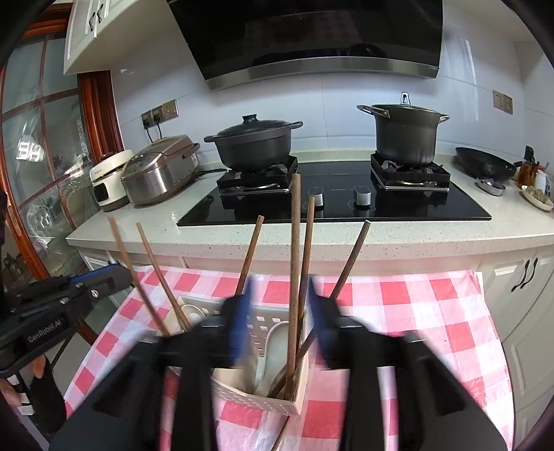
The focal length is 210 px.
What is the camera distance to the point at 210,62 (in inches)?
22.98

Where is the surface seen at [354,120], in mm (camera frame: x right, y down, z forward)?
(308, -440, 747)

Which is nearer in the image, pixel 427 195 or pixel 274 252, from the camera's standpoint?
pixel 274 252

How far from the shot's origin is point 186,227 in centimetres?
49.1

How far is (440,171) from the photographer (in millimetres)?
453

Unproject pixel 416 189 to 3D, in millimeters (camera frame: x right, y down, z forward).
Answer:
(367, -106, 478)

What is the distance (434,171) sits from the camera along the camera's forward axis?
46.3cm

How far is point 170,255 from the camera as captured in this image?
0.466m

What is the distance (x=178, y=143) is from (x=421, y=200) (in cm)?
82.5

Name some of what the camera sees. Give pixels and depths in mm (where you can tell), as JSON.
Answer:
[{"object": "pale spoon", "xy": [274, 343], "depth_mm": 196}, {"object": "red-and-white checked tablecloth", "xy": [416, 312], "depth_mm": 297}, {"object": "tall chopstick", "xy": [294, 278]}]

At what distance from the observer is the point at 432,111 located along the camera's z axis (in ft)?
1.226

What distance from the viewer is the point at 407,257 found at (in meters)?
0.339

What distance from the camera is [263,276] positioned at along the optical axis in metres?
0.449

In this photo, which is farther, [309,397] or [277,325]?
[309,397]

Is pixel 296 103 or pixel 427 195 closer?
pixel 427 195

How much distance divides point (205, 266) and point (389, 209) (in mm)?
443

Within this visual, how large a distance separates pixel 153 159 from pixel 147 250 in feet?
1.858

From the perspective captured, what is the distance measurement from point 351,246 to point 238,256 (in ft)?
0.702
